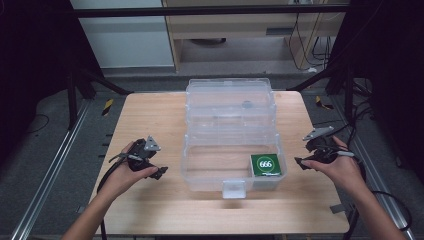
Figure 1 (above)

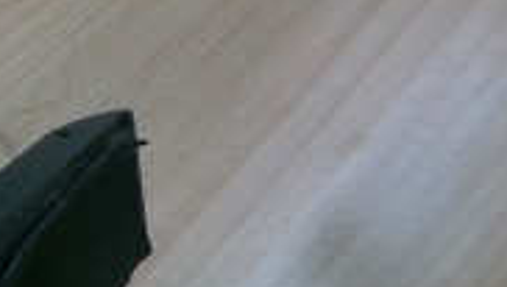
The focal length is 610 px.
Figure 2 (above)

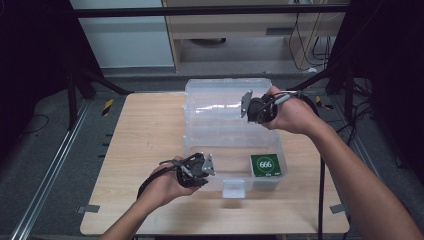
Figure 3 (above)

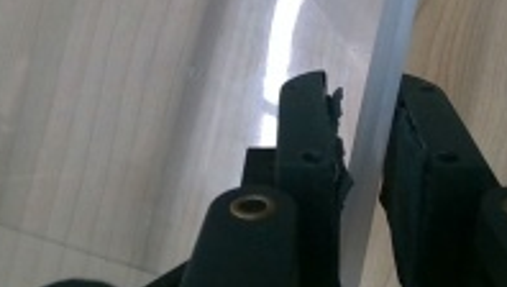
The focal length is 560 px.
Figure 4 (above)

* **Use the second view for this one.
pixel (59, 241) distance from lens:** 7.6 cm
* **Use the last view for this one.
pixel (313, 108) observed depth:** 9.5 cm
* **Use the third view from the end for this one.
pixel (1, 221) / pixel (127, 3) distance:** 13.7 cm
